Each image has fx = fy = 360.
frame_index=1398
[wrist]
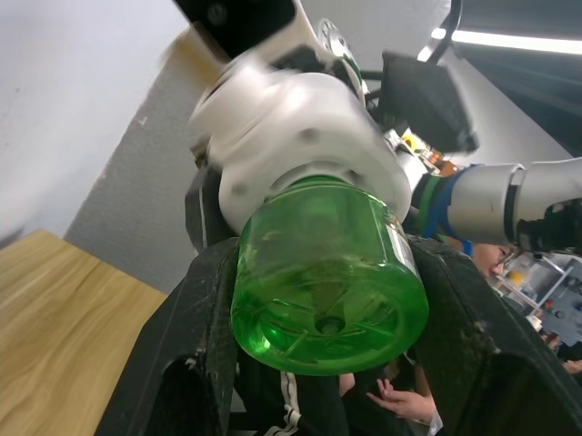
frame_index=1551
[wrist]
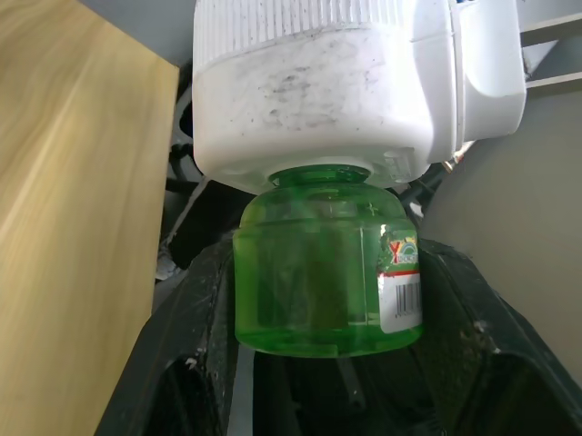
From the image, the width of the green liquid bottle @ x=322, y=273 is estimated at four centimetres.
